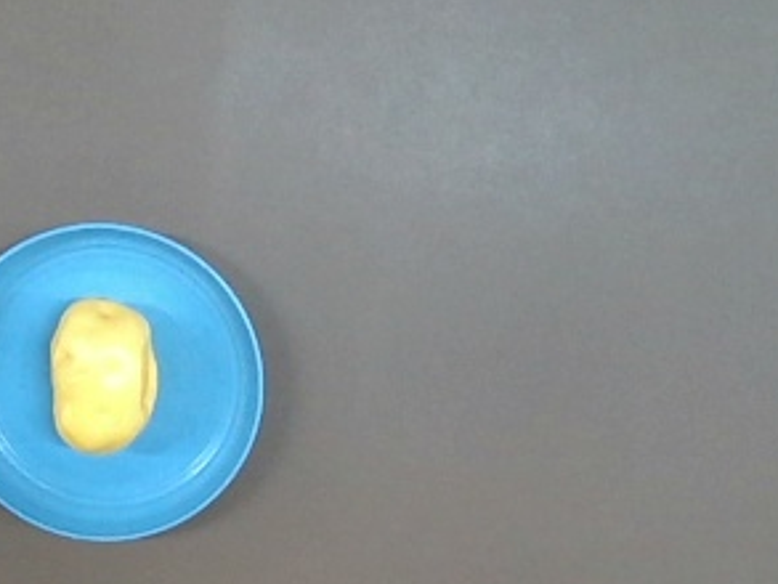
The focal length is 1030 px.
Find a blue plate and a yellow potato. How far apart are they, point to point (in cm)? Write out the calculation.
Blue plate: at (136, 492), depth ~ 66.1 cm
Yellow potato: at (99, 346), depth ~ 60.2 cm
Difference in the image plane ~ 9.3 cm
Depth difference = 66.1 - 60.2 = 5.9 cm
Total distance = sqrt(difference in the image plane**2 + depth difference**2) = sqrt(9.3**2 + 5.9**2) = 11.0 cm
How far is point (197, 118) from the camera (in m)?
0.631
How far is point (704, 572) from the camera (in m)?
0.684
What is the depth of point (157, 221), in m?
0.642
